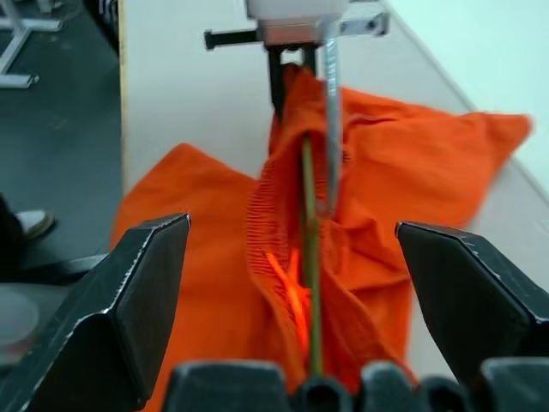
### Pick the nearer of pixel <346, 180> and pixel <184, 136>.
pixel <346, 180>

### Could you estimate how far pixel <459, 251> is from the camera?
73 millimetres

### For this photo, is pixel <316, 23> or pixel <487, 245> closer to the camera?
pixel <487, 245>

